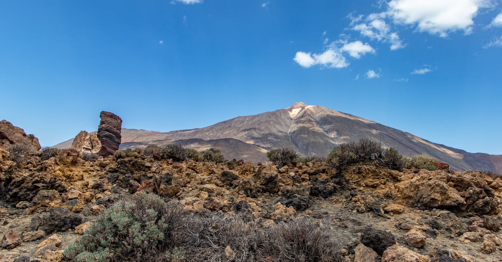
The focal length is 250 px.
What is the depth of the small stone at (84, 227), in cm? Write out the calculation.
Opposite edges: (74, 231), (91, 222)
True size ≈ 32.2 cm
Apparent size = √((91 − 74)² + (231 − 222)²) = 19 px
Depth = focal length × true size / apparent size = 250 × 32.2 / 19 = 423.7 cm
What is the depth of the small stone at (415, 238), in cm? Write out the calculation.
Opposite edges: (404, 238), (426, 238)
True size ≈ 30.5 cm
Apparent size = 426 − 404 = 22 px
Depth = focal length × true size / apparent size = 250 × 30.5 / 22 = 346.6 cm
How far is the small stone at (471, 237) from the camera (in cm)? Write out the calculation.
Opposite edges: (461, 235), (481, 238)
True size ≈ 29.0 cm
Apparent size = √((481 − 461)² + (238 − 235)²) = 20 px
Depth = focal length × true size / apparent size = 250 × 29.0 / 20 = 362.5 cm
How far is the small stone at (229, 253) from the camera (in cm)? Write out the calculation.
Opposite edges: (228, 245), (228, 261)
True size ≈ 20.3 cm
Apparent size = 261 − 245 = 16 px
Depth = focal length × true size / apparent size = 250 × 20.3 / 16 = 317.2 cm
